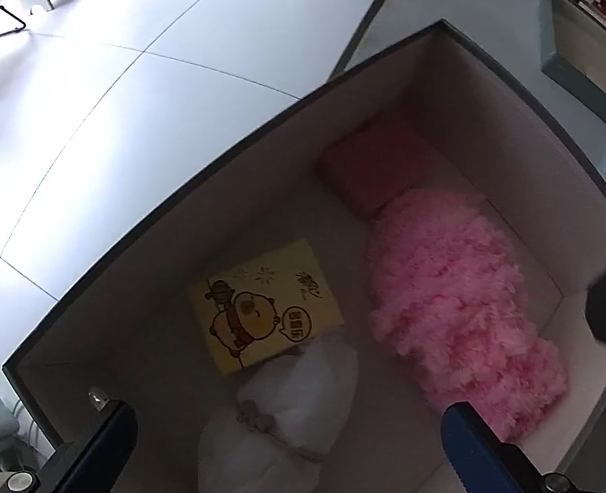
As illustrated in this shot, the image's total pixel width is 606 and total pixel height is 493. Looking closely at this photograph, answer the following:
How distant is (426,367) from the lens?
0.161 m

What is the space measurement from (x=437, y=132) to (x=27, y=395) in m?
0.286

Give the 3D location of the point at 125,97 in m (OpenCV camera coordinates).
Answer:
(-0.494, -0.442, 0.910)

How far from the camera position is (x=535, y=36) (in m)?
0.341

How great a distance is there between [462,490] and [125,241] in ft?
0.683

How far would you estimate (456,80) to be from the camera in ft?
0.662

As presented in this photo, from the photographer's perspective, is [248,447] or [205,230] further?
[205,230]

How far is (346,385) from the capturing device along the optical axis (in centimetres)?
16.4

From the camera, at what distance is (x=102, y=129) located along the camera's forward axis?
87.6cm

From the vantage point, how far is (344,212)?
0.770 feet

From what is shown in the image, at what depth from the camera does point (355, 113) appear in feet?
0.674

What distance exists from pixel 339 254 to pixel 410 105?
0.126 m

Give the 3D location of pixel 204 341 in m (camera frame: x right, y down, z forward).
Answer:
(-0.057, 0.055, 0.204)

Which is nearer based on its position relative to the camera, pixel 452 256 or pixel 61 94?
pixel 452 256

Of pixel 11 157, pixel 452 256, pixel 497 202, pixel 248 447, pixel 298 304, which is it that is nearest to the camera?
pixel 248 447

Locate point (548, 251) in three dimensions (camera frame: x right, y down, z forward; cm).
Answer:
(18.2, -0.3, 23.0)

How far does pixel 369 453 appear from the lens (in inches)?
7.64

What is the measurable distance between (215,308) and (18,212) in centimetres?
95.8

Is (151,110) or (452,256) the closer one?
(452,256)

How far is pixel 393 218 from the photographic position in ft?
0.655

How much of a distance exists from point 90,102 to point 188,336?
1.019 meters

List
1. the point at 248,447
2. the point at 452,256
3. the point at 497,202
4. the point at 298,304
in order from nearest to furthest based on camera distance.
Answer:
the point at 248,447 < the point at 452,256 < the point at 298,304 < the point at 497,202

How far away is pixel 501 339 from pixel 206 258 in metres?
0.163
